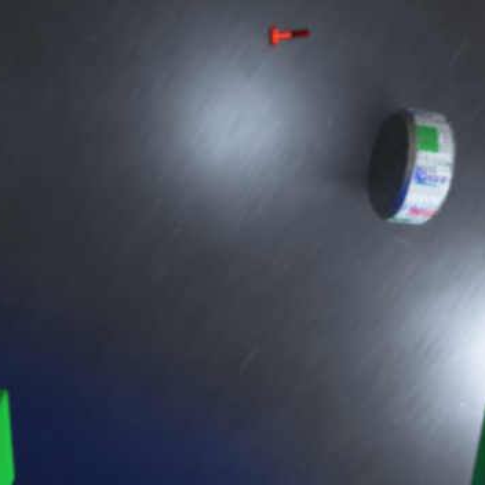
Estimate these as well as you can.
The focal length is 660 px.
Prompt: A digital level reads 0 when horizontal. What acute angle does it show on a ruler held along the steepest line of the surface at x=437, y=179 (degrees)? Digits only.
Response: 6

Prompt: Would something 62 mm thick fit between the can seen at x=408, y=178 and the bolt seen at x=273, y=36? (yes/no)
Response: yes

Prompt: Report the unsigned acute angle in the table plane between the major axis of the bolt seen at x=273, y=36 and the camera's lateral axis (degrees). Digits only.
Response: 5

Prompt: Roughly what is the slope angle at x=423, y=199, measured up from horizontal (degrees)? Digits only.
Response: 28

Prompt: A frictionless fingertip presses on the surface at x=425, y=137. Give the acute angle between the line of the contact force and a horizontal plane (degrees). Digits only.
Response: 55

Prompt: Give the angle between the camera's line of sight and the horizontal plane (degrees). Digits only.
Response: 75

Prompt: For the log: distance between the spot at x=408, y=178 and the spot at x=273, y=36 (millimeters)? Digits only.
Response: 149

